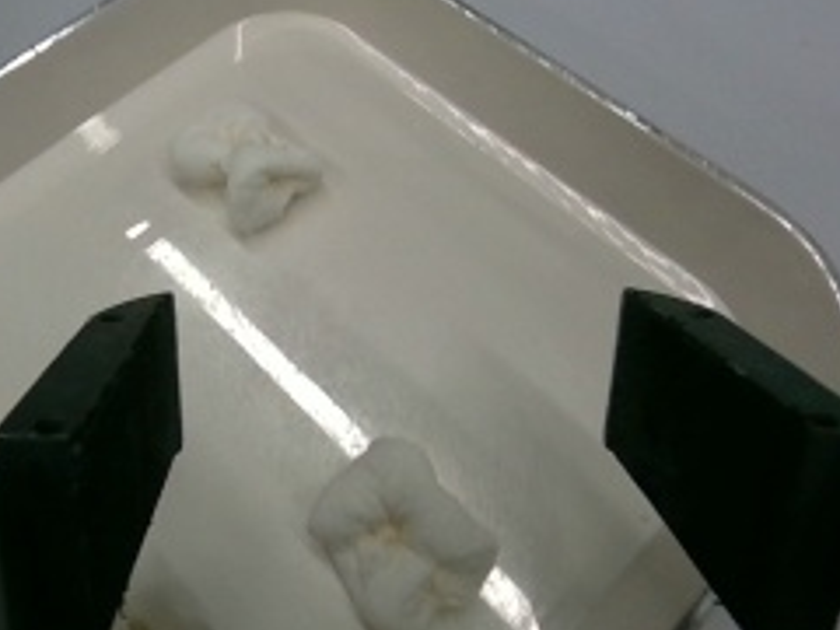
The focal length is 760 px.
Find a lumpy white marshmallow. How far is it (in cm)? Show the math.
Pixel: (411, 551)
Endpoints: (339, 472), (451, 607)
Span in pixels = √((451 − 339)² + (607 − 472)²) = 175 px
Actual span ≈ 2.4 cm
Depth = focal length × actual span / span in pixels = 760 × 2.4 / 175 = 10.4 cm
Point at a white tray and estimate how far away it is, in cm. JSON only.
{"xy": [407, 320], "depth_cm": 13.6}
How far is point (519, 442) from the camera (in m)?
0.12
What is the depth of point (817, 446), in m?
0.06
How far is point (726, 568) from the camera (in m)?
0.07
